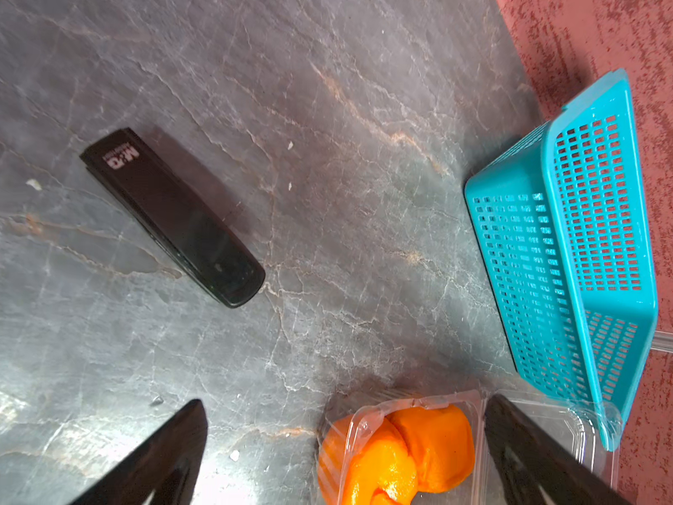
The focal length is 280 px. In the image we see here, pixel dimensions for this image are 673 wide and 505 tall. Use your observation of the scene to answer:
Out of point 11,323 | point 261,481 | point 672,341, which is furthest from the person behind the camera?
point 672,341

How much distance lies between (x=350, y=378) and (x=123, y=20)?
0.278 metres

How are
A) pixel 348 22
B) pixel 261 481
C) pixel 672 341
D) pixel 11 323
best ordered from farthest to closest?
pixel 672 341 → pixel 348 22 → pixel 261 481 → pixel 11 323

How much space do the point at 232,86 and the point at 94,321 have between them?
159mm

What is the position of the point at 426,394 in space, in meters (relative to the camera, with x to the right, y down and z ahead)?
(0.097, 0.142, 0.300)

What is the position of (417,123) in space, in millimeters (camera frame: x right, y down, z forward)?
(84, -125, 290)

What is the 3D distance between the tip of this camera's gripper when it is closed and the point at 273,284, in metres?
0.130

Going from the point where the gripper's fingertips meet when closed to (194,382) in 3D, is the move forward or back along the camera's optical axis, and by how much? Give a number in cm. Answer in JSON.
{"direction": "forward", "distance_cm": 9.0}

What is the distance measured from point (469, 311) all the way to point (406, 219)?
5.75 inches

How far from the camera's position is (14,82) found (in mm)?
143

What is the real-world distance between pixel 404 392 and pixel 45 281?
28.1 centimetres

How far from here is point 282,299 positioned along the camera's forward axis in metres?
0.216

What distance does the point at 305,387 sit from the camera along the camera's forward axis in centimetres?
22.6

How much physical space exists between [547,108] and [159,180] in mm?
574

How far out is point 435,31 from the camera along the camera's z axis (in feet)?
1.001

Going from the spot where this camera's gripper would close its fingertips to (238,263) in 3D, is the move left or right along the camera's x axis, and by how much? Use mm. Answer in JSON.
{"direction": "left", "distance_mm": 56}

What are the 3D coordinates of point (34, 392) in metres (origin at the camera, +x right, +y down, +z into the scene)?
(-0.152, 0.066, 0.148)

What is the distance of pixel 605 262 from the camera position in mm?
425

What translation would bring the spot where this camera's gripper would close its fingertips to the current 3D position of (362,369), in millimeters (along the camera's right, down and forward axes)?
(20, 49, 160)

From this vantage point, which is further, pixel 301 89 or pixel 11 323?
pixel 301 89

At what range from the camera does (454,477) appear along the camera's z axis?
22.6 cm

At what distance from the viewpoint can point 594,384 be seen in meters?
0.273

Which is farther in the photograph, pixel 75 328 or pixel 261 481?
pixel 261 481

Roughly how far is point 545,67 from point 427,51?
0.842ft

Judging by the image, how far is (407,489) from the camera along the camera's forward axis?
0.688 ft

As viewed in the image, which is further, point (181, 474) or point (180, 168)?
point (180, 168)

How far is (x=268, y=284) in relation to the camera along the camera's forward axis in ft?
0.691
